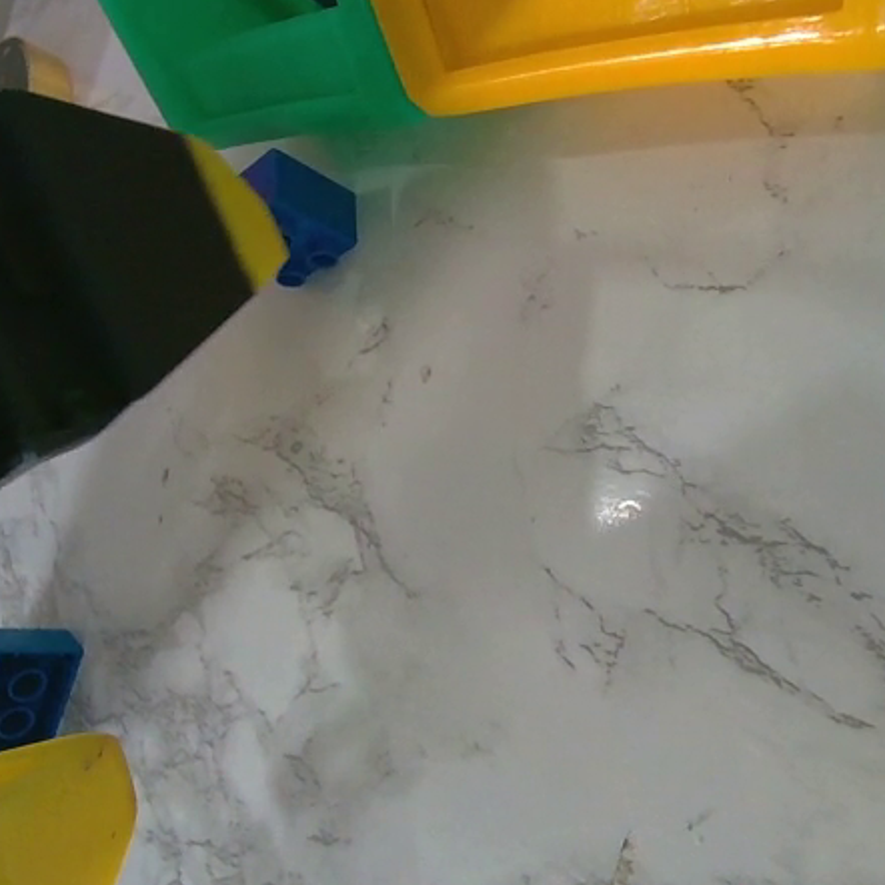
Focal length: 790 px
1. How far would the fingers have to move in a straight line to touch the orange-yellow container at <471, 51> in centimeters? No need to be exact.
15 cm.
2. Operator check: the blue lego at <23, 671> left or right of TCP?
Left.
3. Is the green container at <241, 65> to the gripper's left or to its right?
Left.
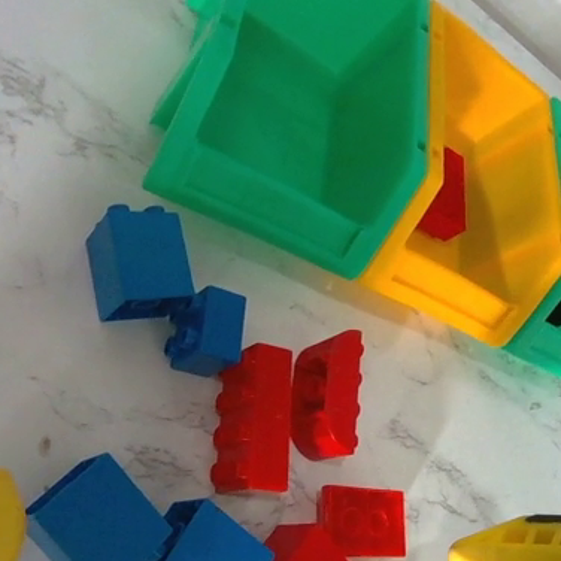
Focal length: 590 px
4. How far would the fingers have to move in a straight line to touch the orange-yellow bin at <514, 232> in centimeters? No need to be exact.
33 cm.
5. Operator check: the blue brick at <93, 522> left or right of TCP?
Left.
6. Is the green bin at <291, 114> to the gripper's left or to its right?
Left.
